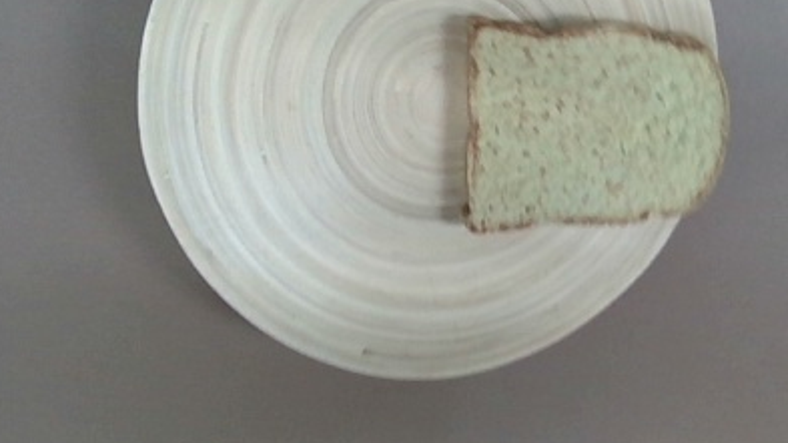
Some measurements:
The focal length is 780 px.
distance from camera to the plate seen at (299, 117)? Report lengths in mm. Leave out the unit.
399
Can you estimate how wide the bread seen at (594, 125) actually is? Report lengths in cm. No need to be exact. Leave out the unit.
14
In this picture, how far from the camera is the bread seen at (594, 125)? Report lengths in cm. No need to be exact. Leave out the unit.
43
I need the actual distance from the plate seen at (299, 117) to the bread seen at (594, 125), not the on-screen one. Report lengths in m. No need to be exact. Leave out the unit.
0.16
